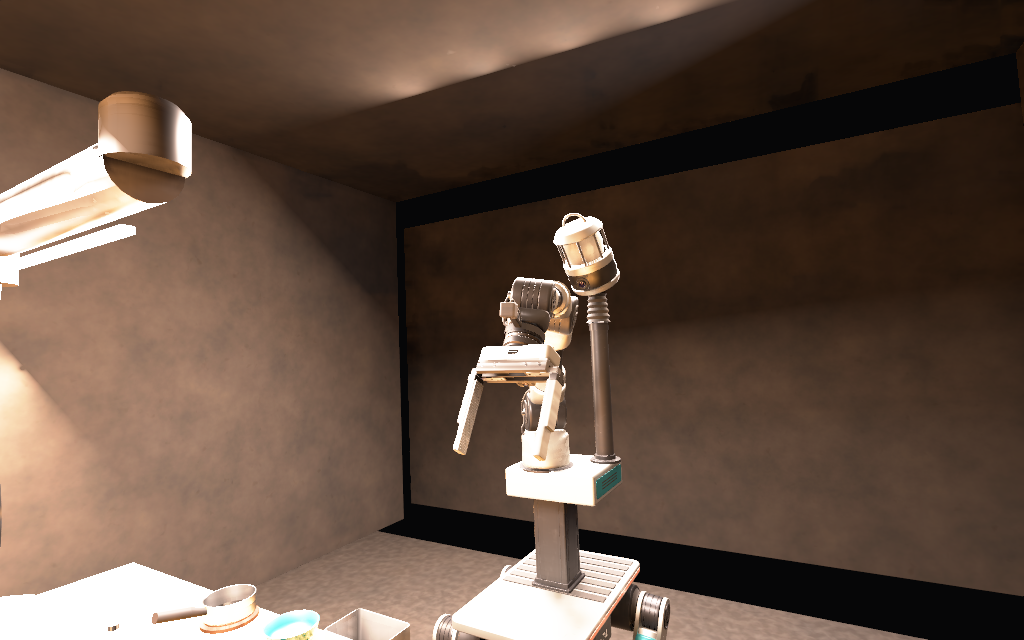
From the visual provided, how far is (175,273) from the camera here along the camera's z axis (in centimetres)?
267.8

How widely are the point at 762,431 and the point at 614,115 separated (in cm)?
210.8

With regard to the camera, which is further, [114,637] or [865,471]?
[865,471]

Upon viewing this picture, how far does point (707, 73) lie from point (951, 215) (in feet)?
5.198

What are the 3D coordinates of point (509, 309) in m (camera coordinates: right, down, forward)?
(-0.004, -0.016, 0.769)

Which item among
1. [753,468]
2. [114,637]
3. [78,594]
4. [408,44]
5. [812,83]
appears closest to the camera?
[114,637]

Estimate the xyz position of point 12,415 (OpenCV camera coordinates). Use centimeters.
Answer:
(-209.4, 40.0, 209.0)

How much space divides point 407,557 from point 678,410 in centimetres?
204.6

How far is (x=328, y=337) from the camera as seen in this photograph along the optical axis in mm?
3524

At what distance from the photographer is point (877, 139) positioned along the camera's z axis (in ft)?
9.376

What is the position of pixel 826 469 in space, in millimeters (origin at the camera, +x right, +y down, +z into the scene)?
(1847, 878, 2927)

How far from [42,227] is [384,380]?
3.496 m

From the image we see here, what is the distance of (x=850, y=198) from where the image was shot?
291.3 cm

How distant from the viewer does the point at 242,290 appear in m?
2.997

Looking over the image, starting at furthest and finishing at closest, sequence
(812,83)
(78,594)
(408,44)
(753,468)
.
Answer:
(753,468) → (812,83) → (408,44) → (78,594)

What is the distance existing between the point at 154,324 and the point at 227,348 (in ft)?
1.316

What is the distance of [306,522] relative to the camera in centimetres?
327.4

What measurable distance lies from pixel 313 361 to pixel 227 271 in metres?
0.806

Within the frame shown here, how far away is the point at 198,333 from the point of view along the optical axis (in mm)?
2761

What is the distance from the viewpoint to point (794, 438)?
3013mm

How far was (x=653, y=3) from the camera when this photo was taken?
1887 mm

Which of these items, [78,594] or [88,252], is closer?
[78,594]
